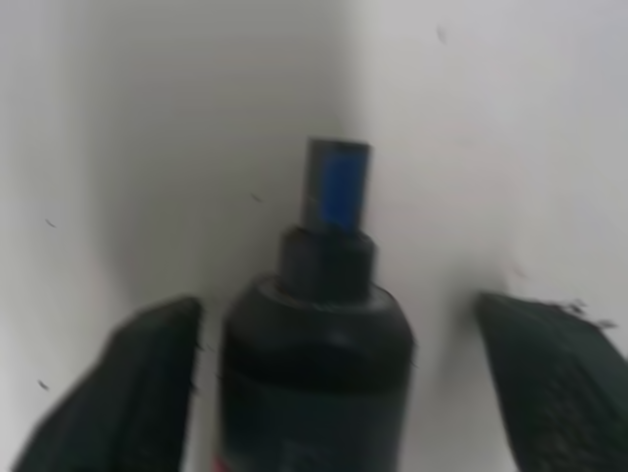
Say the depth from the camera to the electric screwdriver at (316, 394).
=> approximately 0.076 m
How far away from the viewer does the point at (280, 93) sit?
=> approximately 0.091 m
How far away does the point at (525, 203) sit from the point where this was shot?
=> approximately 0.095 m
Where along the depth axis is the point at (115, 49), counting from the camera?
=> approximately 0.089 m
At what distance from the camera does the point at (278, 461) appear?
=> approximately 0.075 m
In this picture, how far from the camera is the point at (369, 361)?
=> approximately 0.078 m
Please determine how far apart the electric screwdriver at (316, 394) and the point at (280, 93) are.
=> approximately 0.051 m
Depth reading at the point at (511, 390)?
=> approximately 0.089 m
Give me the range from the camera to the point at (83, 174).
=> approximately 0.093 m
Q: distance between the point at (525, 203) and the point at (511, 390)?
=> approximately 0.034 m
